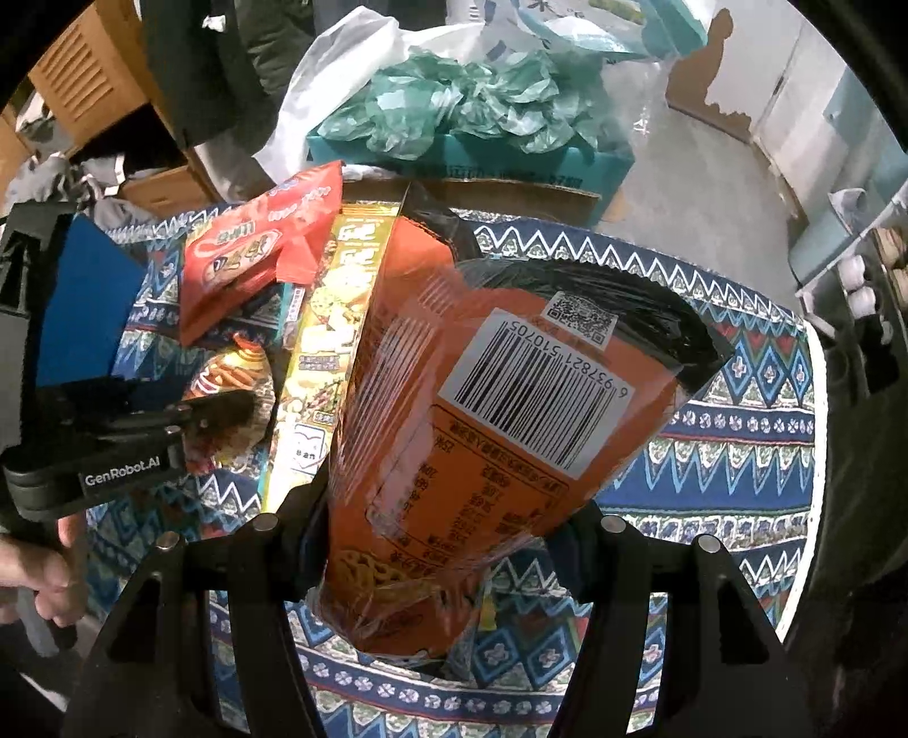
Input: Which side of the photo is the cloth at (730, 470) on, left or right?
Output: right
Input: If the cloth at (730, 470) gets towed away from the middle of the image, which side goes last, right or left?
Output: left
